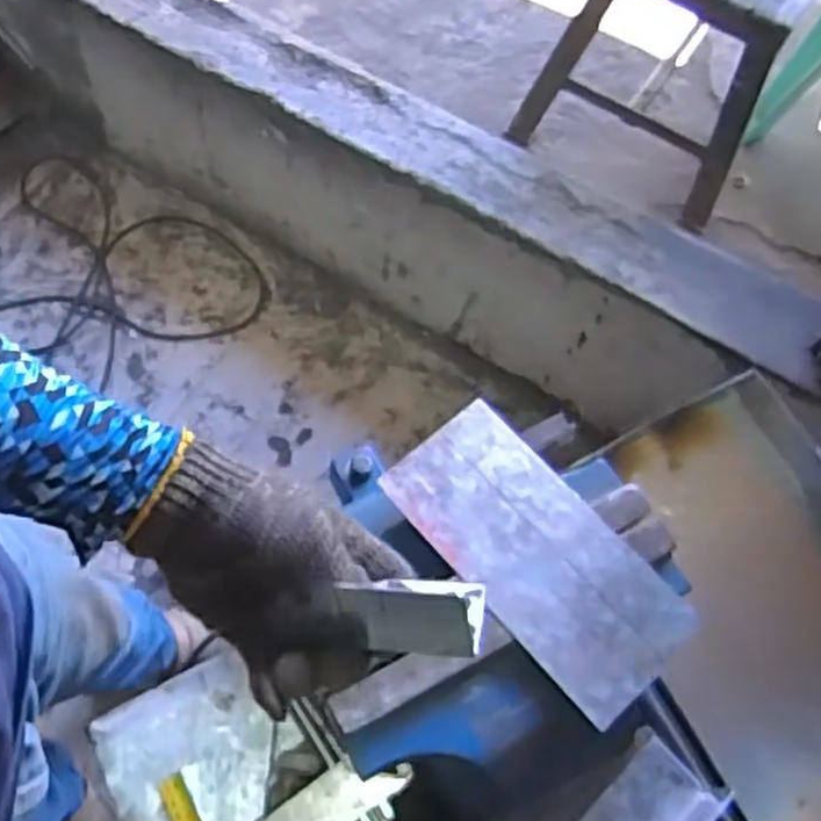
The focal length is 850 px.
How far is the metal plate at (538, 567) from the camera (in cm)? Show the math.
Edges: (419, 444), (654, 678)
Physical span ≈ 22.1 cm
Span in the image = √((654 − 419)² + (678 − 444)²) = 332 px
Depth = focal length × physical span / span in the image = 850 × 22.1 / 332 = 56.6 cm
